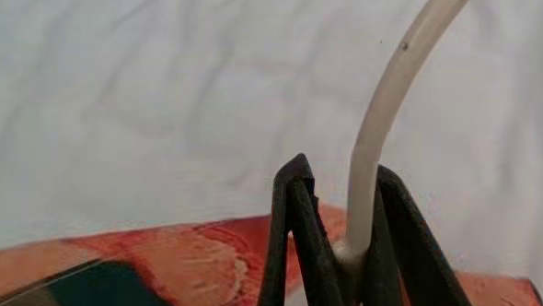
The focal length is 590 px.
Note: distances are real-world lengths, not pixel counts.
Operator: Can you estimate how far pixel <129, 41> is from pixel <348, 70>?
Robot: 15.3 centimeters.
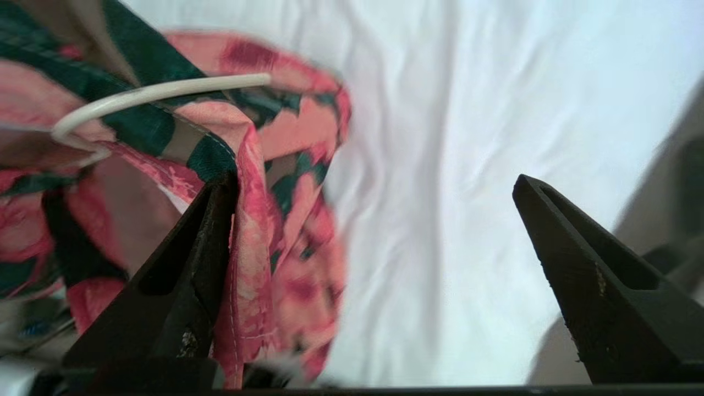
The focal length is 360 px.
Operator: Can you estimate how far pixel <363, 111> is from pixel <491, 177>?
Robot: 16.6 centimeters.
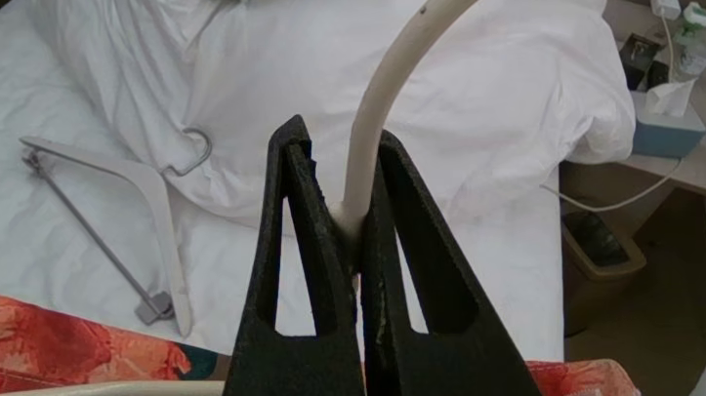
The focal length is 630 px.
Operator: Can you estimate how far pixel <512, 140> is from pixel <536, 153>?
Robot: 5.2 centimeters.
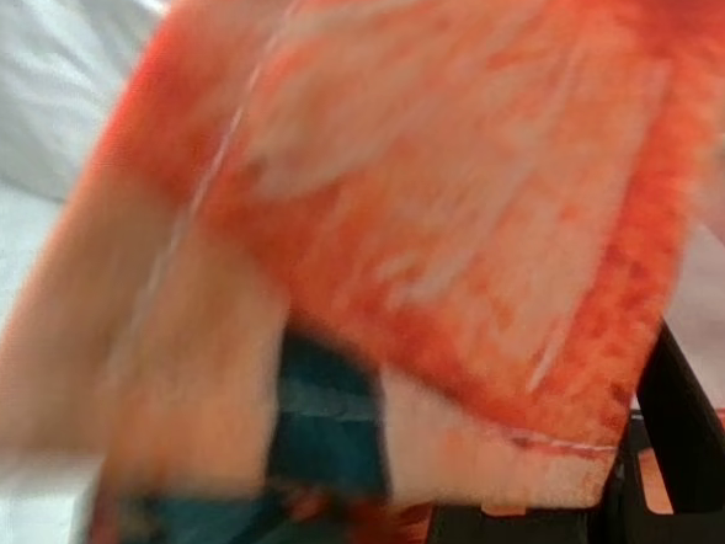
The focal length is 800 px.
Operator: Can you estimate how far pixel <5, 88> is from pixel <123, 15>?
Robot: 23.8 centimeters.
